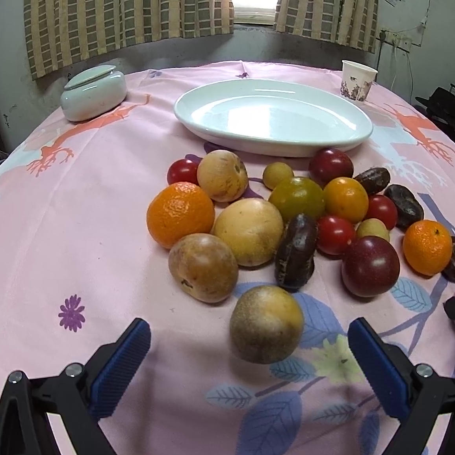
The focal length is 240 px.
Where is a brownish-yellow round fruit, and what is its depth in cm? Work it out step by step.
Position in the image: (203, 265)
Endpoints: (180, 239), (229, 295)
Apparent size = √((229 - 180)² + (295 - 239)²) = 74 px
Physical size ≈ 4.0 cm
Distance from the camera = focal length · physical size / apparent size = 240 · 4.0 / 74 = 13.0 cm
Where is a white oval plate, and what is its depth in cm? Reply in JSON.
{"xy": [273, 118], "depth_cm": 29.0}
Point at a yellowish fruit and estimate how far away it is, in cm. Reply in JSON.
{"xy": [249, 226], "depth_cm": 14.4}
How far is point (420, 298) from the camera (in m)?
0.147
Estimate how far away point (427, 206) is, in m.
0.211
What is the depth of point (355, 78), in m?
0.334
